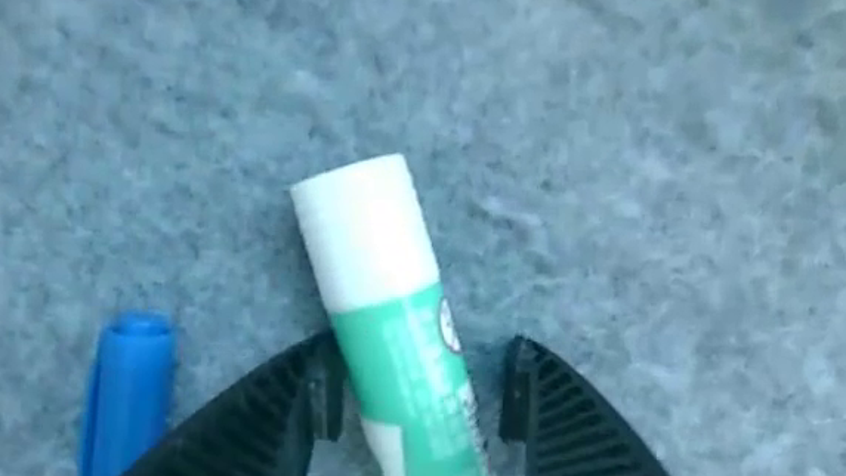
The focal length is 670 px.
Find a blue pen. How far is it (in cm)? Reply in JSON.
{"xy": [127, 392], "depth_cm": 11.9}
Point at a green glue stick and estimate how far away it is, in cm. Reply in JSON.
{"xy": [394, 314], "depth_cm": 11.3}
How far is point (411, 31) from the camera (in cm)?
12.5
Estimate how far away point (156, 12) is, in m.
0.126
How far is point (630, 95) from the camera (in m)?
0.125
